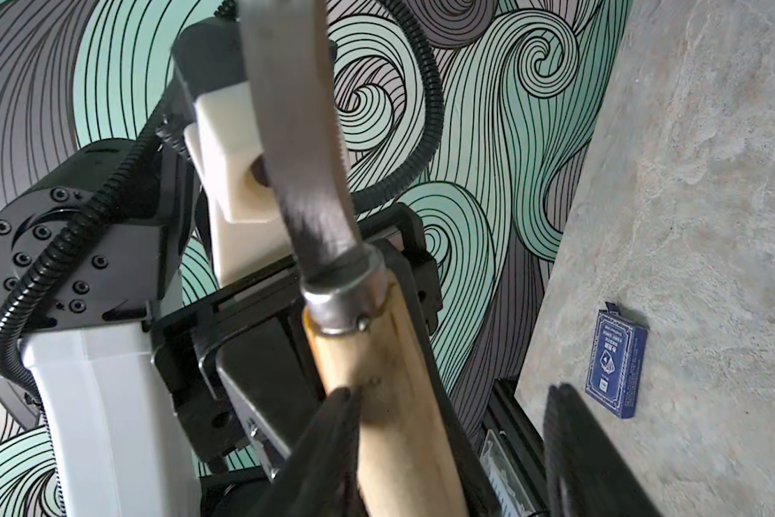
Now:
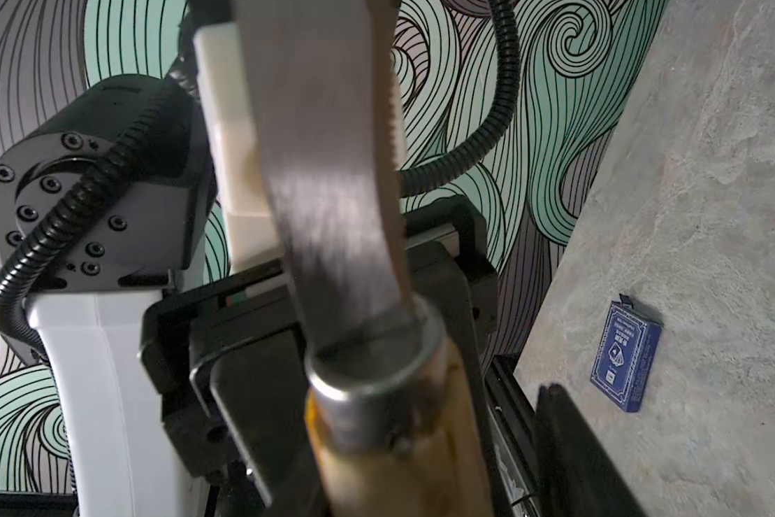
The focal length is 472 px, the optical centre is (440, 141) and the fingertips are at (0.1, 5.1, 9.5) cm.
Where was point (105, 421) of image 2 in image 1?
[93, 459]
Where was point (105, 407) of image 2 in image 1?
[93, 444]
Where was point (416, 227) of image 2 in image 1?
[370, 229]
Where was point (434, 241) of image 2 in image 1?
[383, 239]
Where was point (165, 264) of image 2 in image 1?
[143, 297]
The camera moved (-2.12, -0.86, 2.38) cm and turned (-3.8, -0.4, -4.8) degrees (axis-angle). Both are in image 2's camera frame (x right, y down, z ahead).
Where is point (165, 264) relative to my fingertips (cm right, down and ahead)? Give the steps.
In image 1: (143, 297)
Lens distortion: small, but non-square pixels can throw off triangulation
Depth by eye ≈ 18.4 cm
Right of the camera ≈ -10.8 cm
Down from the camera ≈ 4.5 cm
From the fingertips = (right, down, depth) - fingertips = (-10.8, 4.5, 18.4) - (0.1, 5.1, 9.5) = (-10.9, -0.6, 8.9) cm
Between the fingers? no
